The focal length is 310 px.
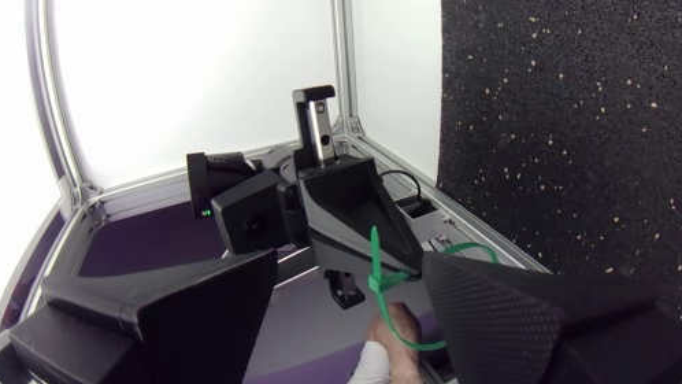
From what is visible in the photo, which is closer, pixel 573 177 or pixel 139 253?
pixel 573 177

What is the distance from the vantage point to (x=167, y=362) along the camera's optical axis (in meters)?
0.054

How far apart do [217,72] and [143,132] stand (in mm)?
236

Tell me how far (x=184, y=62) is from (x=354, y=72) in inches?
16.61

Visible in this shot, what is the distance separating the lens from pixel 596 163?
23.7cm

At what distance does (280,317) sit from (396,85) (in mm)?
1354

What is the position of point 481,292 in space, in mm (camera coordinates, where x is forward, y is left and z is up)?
(72, -36, -27)

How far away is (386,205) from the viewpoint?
0.178 metres

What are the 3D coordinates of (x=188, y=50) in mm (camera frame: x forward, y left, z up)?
(601, 355, 320)

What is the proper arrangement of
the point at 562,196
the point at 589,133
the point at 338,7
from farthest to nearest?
the point at 338,7, the point at 562,196, the point at 589,133

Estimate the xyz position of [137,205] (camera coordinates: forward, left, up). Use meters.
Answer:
(0.677, 0.522, -0.040)

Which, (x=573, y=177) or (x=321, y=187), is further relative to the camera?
(x=573, y=177)

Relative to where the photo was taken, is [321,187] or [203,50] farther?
[203,50]

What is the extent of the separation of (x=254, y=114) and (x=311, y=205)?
63.0 centimetres

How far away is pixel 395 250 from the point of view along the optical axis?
0.141m

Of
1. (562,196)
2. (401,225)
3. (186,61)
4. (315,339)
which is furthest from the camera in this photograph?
(315,339)

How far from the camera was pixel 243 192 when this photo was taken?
20.3 centimetres

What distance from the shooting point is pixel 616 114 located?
199 mm

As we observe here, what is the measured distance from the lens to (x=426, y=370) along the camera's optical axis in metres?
0.660

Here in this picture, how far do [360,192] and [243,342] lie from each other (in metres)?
0.123

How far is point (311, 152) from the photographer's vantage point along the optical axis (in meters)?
0.195

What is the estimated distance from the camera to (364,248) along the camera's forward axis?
0.497 feet

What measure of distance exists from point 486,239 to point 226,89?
63.6 cm
